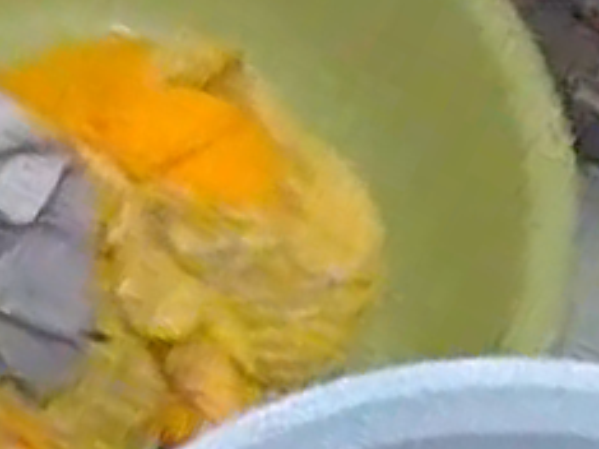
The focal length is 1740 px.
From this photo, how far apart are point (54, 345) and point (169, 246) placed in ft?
0.24

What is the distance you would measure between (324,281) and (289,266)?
0.02 meters

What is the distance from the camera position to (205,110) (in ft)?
2.69

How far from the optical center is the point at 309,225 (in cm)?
82.2

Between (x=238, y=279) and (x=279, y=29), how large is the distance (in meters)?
0.13

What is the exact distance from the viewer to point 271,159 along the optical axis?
2.664 ft

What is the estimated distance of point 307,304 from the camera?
0.83m

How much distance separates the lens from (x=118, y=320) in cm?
76.4

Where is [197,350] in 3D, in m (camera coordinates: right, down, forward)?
(-0.048, 0.060, 0.821)

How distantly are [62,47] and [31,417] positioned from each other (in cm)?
19.7

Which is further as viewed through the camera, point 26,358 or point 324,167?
point 324,167

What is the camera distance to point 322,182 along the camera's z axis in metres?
0.82

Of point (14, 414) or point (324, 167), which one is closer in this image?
point (14, 414)

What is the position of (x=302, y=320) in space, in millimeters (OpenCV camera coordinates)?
(1, 46, 837)

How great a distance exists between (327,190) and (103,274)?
12.4 centimetres

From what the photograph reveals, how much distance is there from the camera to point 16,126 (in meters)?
0.74

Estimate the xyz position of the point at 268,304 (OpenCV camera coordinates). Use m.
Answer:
(-0.015, 0.038, 0.827)

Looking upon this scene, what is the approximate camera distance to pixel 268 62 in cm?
84.9

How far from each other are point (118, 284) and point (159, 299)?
2.6cm

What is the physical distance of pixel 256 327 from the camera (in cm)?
82.8
